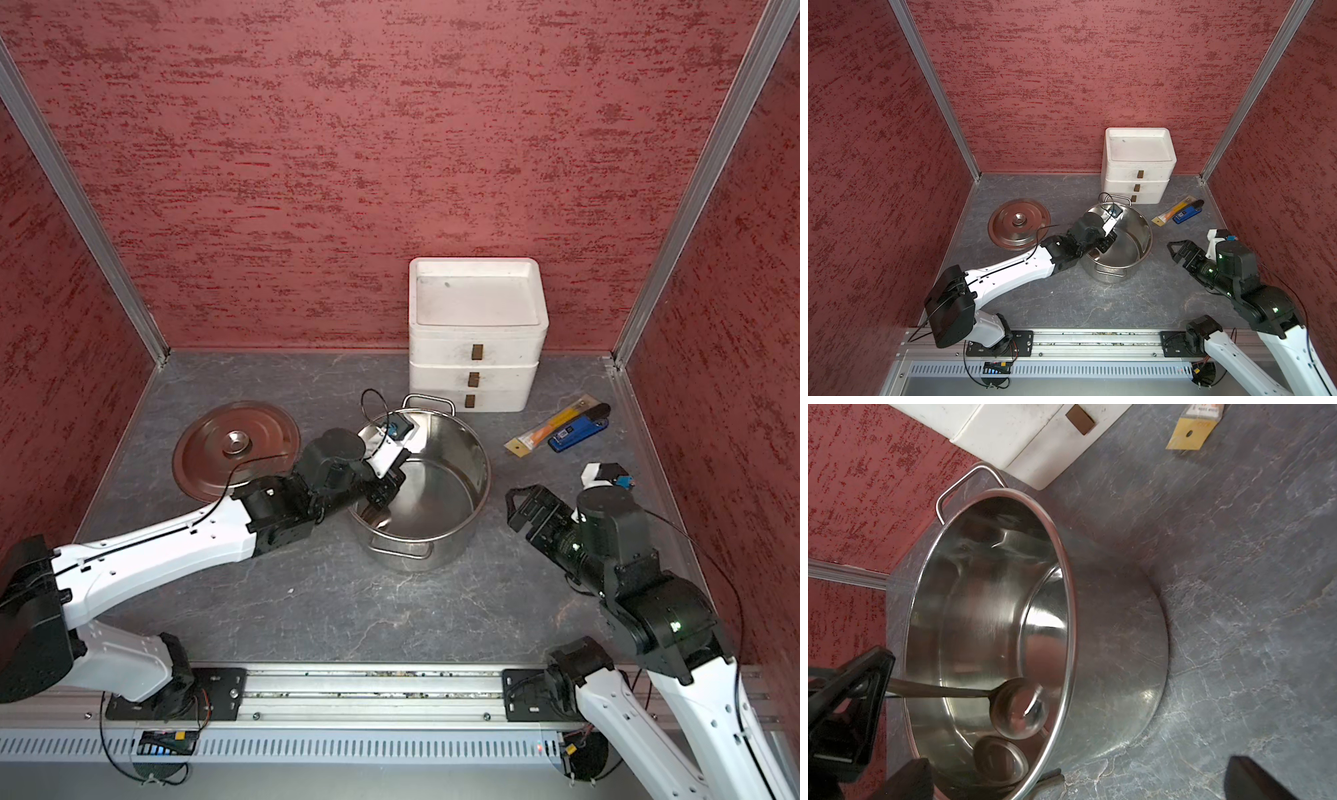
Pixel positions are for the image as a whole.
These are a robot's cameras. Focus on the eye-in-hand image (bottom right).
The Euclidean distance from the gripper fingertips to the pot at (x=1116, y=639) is 152 millimetres.
